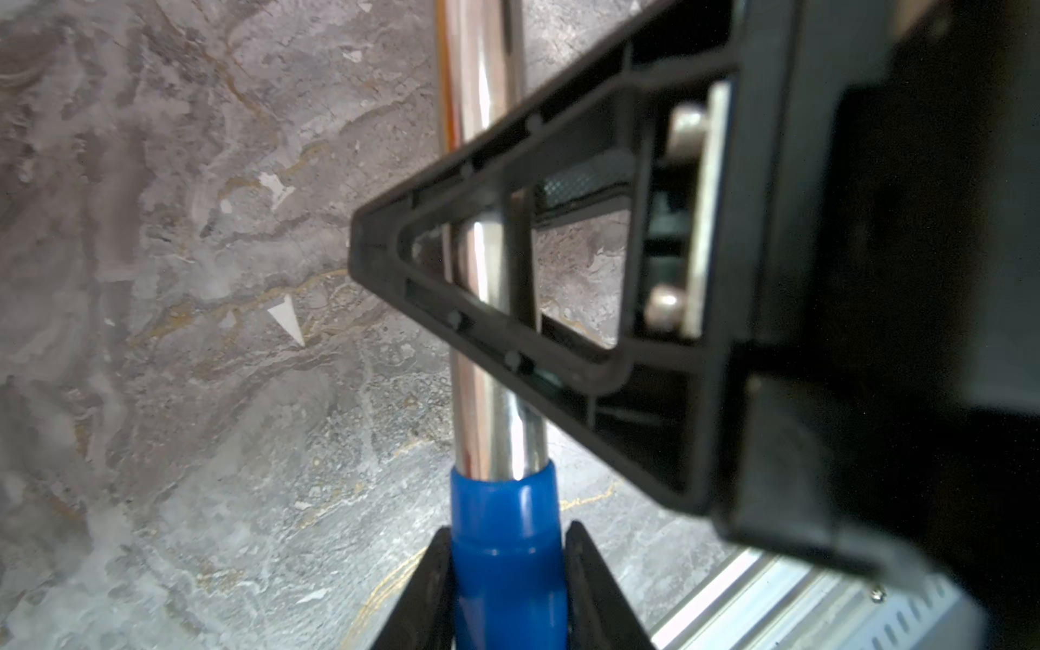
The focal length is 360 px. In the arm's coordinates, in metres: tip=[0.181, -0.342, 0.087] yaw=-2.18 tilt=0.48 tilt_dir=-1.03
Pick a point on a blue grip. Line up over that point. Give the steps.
Blue grip: pixel (507, 547)
Where the gripper would land: (510, 538)
Offset right in the picture ≈ -0.005 m
Offset up in the picture ≈ 0.011 m (as if seen from straight overhead; perspective puts the point's pixel below the landing spot)
Picture right, in the arm's axes = (cos(yaw), sin(yaw)) = (cos(-2.18), sin(-2.18)) = (-0.572, -0.820)
Picture up, in the arm's axes = (-sin(yaw), cos(yaw)) = (0.820, -0.572)
Move = offset right * picture right + offset up * picture up = -0.005 * (-0.572, -0.820) + 0.011 * (0.820, -0.572) = (0.012, -0.002) m
Goal = tip + move = (0.181, -0.342) + (0.012, -0.002) = (0.193, -0.344) m
Distance to move = sqrt(0.012^2 + (-0.002)^2) = 0.012 m
Lined up before moving (within 0.02 m)? 0.012 < 0.02, so yes
